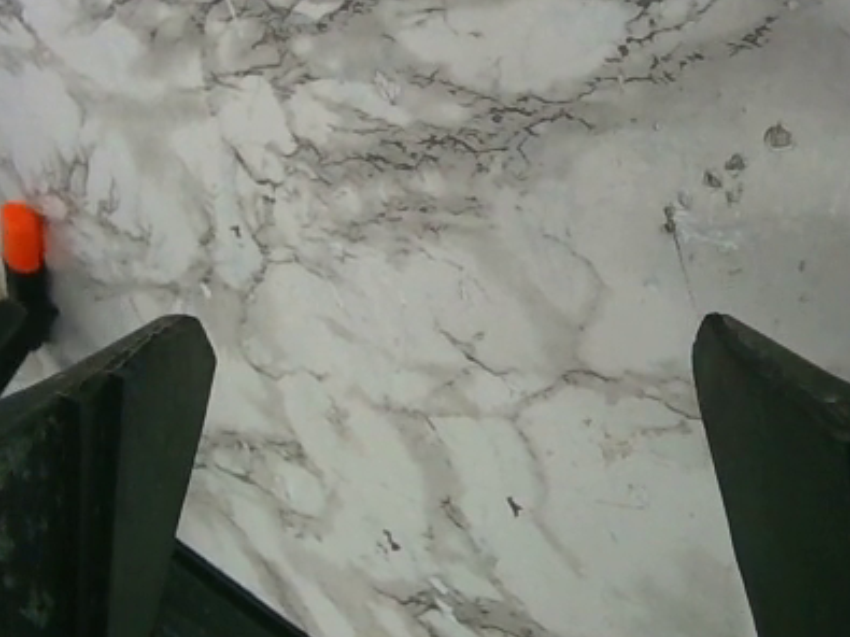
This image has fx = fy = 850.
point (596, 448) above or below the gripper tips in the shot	below
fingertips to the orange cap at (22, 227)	41 cm
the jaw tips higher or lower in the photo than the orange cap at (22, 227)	lower
